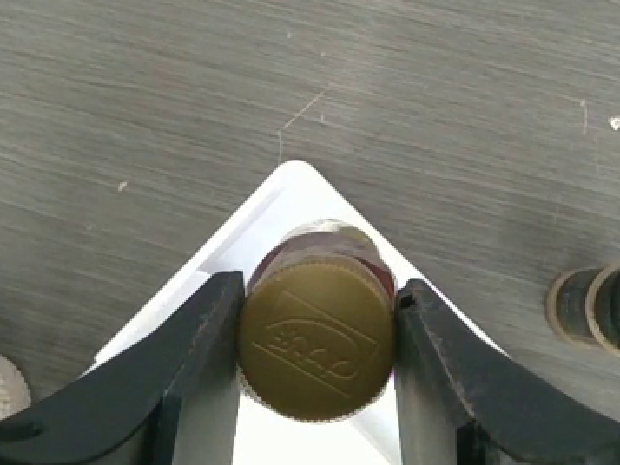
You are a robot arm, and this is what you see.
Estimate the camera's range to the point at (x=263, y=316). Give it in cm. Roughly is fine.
roughly 13 cm
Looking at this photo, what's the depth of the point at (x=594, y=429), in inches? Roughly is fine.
roughly 3 in
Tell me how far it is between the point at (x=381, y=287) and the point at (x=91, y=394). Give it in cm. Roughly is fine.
roughly 6 cm
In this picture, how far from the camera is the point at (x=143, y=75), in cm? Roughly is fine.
roughly 41 cm
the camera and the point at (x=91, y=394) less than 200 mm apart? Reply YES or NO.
YES
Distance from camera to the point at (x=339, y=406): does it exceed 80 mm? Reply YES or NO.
YES
